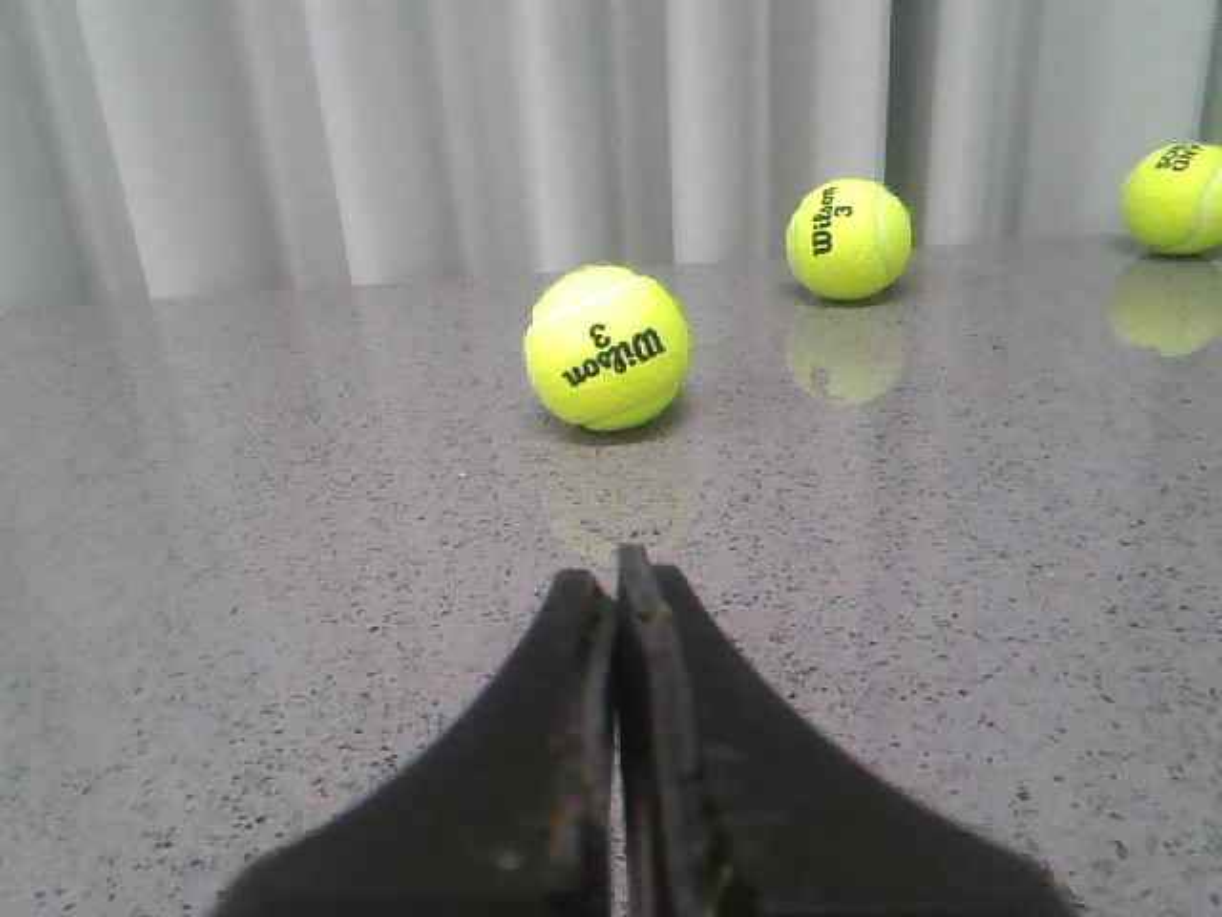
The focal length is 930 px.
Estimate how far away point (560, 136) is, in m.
0.61
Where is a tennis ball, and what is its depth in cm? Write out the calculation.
Pixel: (604, 344)
Edges: (531, 323), (685, 374)
Size in pixels = sqrt((685 - 531)^2 + (374 - 323)^2) = 162 px
True size: about 6.4 cm
Depth = focal length * true size / size in pixels = 930 * 6.4 / 162 = 36.7 cm
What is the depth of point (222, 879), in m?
0.20
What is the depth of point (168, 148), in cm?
61.4
